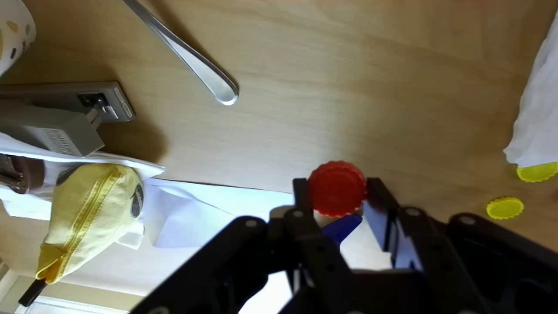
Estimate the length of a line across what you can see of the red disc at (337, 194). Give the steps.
True size: about 2.9 cm
Edge pixels: (337, 161), (337, 216)
Apparent size = 216 - 161 = 55 px
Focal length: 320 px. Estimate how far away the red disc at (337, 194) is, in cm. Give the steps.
Distance from the camera = focal length * true size / apparent size = 320 * 2.9 / 55 = 16.9 cm
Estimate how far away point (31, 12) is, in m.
0.240
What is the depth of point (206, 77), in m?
0.261
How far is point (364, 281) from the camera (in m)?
0.090
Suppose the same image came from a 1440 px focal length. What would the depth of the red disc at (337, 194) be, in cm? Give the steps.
Distance from the camera = focal length * true size / apparent size = 1440 * 2.9 / 55 = 75.9 cm
